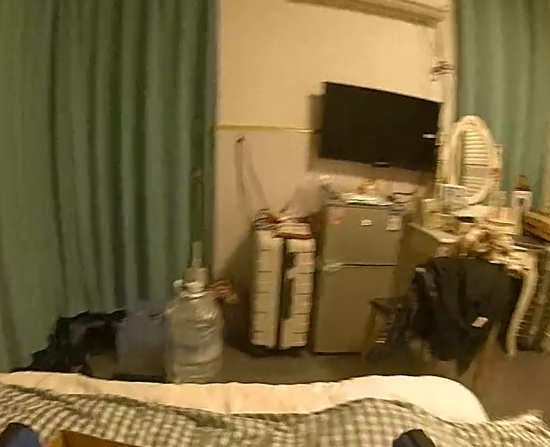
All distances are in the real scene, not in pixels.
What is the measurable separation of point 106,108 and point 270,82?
3.047ft

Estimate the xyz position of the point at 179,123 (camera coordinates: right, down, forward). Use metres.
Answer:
(-0.515, -0.570, 2.297)

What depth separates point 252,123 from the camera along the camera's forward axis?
7.656 ft

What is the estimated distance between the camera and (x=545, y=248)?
2206mm

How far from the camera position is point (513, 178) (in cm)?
247.8

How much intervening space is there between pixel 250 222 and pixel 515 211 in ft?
5.649

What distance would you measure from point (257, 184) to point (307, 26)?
97.8cm

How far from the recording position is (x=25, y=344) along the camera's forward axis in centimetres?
173.1

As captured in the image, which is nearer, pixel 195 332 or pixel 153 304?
pixel 195 332

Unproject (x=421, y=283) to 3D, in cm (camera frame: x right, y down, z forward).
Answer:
(53.1, 19.6, 145.9)

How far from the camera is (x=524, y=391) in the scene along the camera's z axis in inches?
73.92

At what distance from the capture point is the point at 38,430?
1.650 ft

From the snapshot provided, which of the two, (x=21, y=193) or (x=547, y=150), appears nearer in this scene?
(x=21, y=193)

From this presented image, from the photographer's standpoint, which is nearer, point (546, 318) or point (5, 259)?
point (5, 259)

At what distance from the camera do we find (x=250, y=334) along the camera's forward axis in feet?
7.069

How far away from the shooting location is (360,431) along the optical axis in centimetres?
52.1

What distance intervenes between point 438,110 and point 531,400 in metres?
1.682

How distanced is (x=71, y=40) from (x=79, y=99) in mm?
367

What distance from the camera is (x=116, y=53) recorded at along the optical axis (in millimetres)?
2183

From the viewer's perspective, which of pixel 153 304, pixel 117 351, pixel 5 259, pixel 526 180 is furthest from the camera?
pixel 526 180

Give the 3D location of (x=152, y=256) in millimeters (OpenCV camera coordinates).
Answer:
(-707, 181, 2372)

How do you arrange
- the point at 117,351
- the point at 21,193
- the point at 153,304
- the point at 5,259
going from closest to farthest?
the point at 5,259 < the point at 21,193 < the point at 117,351 < the point at 153,304

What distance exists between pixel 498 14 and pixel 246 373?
2.734 meters
